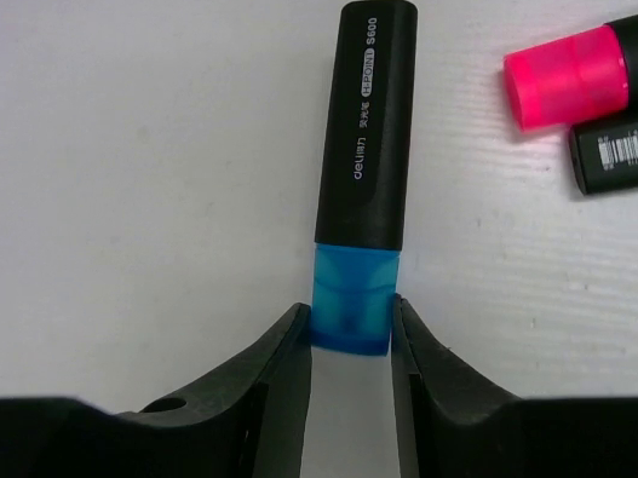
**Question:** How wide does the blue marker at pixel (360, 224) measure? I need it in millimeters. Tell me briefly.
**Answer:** About 24 millimetres across.

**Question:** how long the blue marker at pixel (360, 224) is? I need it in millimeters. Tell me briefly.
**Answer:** close to 99 millimetres

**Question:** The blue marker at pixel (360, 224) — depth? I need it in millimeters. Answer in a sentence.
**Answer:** It's about 133 millimetres away.

